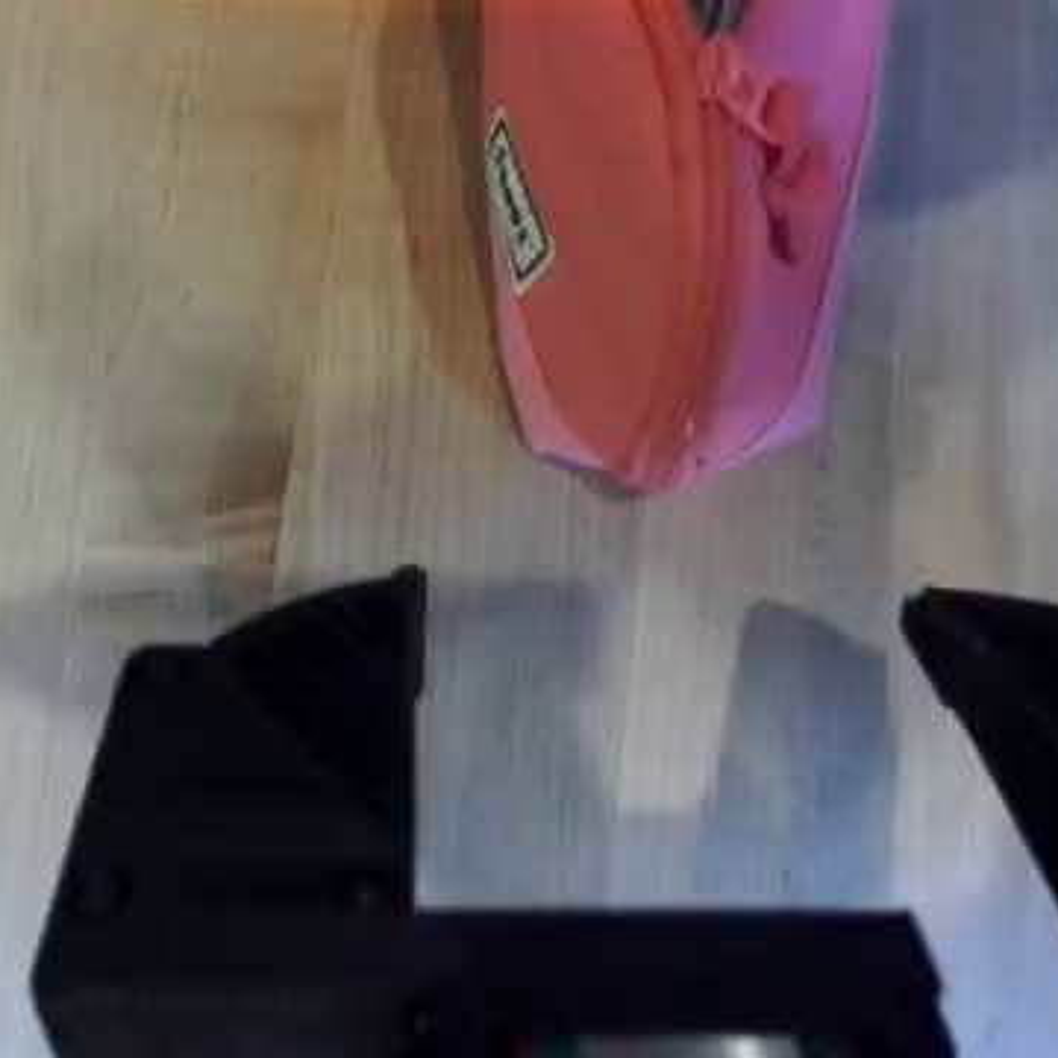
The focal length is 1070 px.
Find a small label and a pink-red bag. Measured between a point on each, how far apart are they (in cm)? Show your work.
Small label: at (527, 239), depth ≈ 24.3 cm
Pink-red bag: at (677, 133), depth ≈ 19.7 cm
Offset in the image plane ≈ 2.4 cm
Depth offset = 24.3 - 19.7 = 4.6 cm
Straight-line distance = sqrt(offset in the image plane^2 + depth offset^2) = sqrt(2.4^2 + 4.6^2) = 5.2 cm
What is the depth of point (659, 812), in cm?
26.6
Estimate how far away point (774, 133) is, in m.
0.201
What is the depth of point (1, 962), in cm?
24.4
